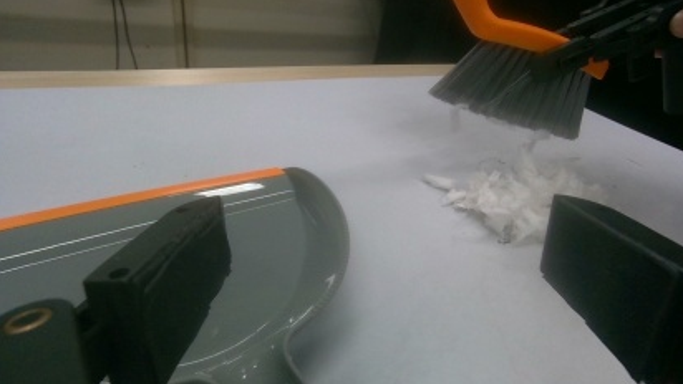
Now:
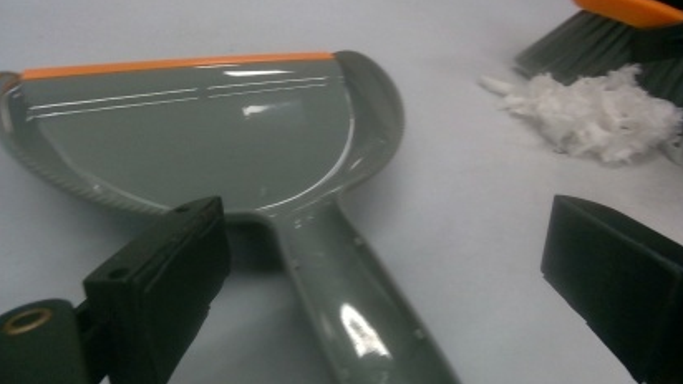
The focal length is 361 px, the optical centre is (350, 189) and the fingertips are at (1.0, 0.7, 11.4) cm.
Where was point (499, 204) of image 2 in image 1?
[451, 308]
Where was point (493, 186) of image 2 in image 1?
[444, 289]
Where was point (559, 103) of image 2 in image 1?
[495, 196]
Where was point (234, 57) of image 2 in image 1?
[191, 183]
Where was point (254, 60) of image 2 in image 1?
[211, 184]
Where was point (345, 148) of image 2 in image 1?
[298, 271]
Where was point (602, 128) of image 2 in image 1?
[536, 214]
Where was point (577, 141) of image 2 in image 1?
[518, 228]
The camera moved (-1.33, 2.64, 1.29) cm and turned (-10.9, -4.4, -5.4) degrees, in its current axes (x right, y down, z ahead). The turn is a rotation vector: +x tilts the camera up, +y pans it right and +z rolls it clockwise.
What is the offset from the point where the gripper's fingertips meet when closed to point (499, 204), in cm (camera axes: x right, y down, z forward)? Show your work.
Same point in image 1: (451, 308)
Lens distortion: small
Without the rotation = (451, 308) rotated by (10.9, 4.4, 5.4) degrees = (468, 247)
Parallax in y = 247 - 204 = 43 px
Pixels from centre = 247 - 189 = 58 px
Depth = (focal length * move down - pixels from centre * move ahead) / parallax = (361 * 2.64 - 58 * 1.29) / 43 = (953.04 - 74.82) / 43 = 878.22 / 43 = 20.4 cm
Right of the camera = (x - centre x) * depth / focal length = (499 - 350) * 20.4 / 361 = 8.4 cm
Down from the camera = (y - centre y) * depth / focal length = (204 - 189) * 20.4 / 361 = 0.8 cm
Offset = (right, down, depth) - fingertips = (8.4, 0.8, 20.4) - (1.0, 0.7, 11.4) = (7.4, 0.1, 9.0) cm
Between the fingers? no
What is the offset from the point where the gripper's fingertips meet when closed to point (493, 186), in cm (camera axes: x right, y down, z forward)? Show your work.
Same point in image 1: (444, 289)
Lens distortion: small
Without the rotation = (444, 289) rotated by (10.9, 4.4, 5.4) degrees = (464, 229)
Parallax in y = 229 - 186 = 43 px
Pixels from centre = 229 - 189 = 40 px
Depth = (focal length * move down - pixels from centre * move ahead) / parallax = (361 * 2.64 - 40 * 1.29) / 43 = (953.04 - 51.6) / 43 = 901.44 / 43 = 21.0 cm
Right of the camera = (x - centre x) * depth / focal length = (493 - 350) * 21.0 / 361 = 8.3 cm
Down from the camera = (y - centre y) * depth / focal length = (186 - 189) * 21.0 / 361 = -0.2 cm
Offset = (right, down, depth) - fingertips = (8.3, -0.2, 21.0) - (1.0, 0.7, 11.4) = (7.3, -0.9, 9.6) cm
Between the fingers? no
